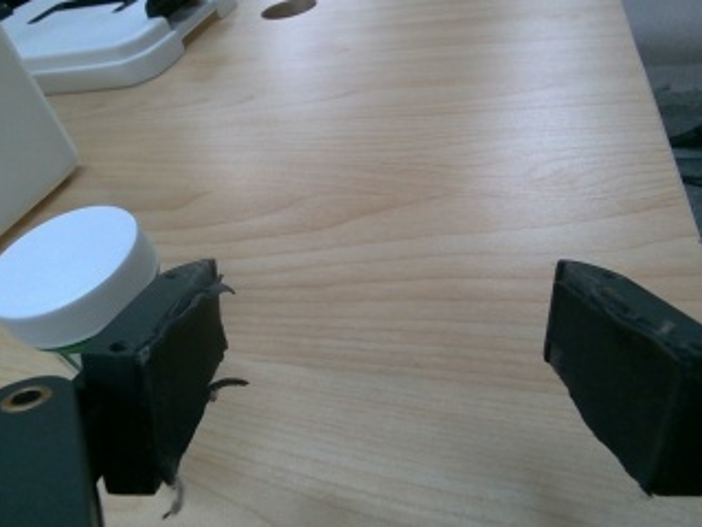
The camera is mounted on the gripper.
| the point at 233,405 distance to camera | 14cm. |
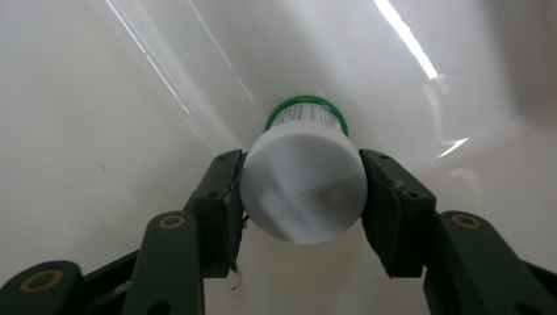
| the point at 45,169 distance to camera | 8cm. |
